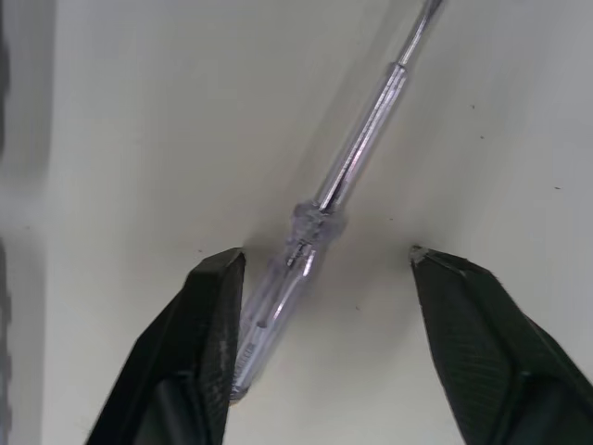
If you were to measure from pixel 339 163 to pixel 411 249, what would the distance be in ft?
0.099

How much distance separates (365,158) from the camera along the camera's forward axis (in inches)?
3.60

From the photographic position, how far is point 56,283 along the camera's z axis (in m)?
0.111

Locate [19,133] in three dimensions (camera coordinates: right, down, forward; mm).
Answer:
(-73, -24, 95)

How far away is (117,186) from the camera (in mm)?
100

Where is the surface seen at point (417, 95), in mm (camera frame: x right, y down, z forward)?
(28, -31, 86)

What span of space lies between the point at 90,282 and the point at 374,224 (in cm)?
8.6

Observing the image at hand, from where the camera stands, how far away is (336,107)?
0.089 meters

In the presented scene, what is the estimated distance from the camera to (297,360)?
10.9 centimetres

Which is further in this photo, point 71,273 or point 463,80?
point 71,273

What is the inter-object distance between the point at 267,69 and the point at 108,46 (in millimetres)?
39

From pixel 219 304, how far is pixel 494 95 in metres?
0.079

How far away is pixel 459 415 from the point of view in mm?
77

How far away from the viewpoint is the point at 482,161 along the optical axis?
0.091 m

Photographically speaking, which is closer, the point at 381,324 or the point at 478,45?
the point at 478,45

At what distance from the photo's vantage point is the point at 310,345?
0.107m
